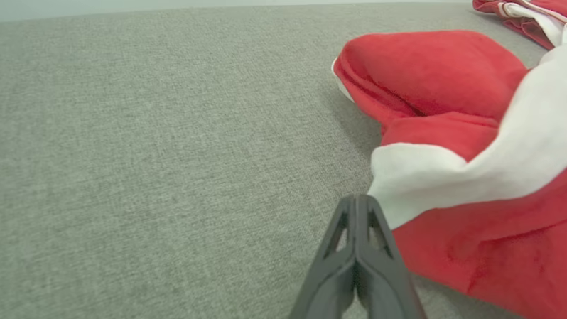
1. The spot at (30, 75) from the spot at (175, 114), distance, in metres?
About 0.083 metres.
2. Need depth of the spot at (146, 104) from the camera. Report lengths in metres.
That's 0.193 metres.
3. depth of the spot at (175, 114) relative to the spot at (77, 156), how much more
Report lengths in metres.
It's 0.025 metres farther away.
